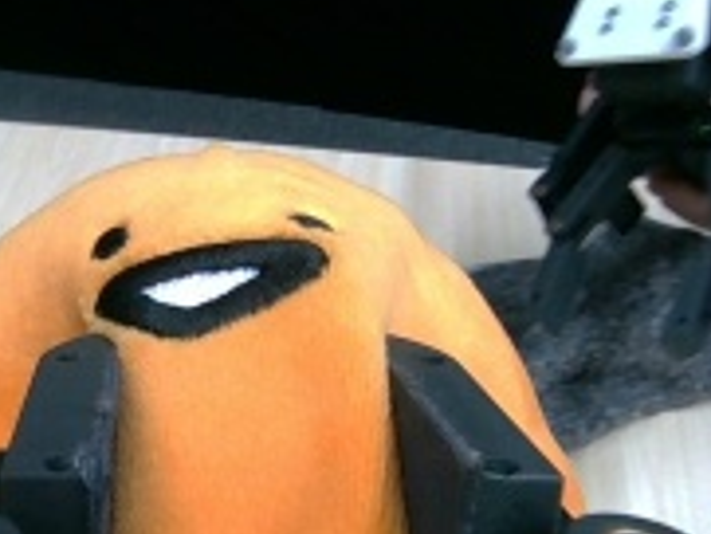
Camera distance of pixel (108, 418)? 8.1 cm
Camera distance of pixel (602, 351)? 44.3 cm
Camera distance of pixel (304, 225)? 11.8 cm
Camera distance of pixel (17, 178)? 56.0 cm
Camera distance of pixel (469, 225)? 56.5 cm
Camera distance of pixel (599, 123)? 43.0 cm
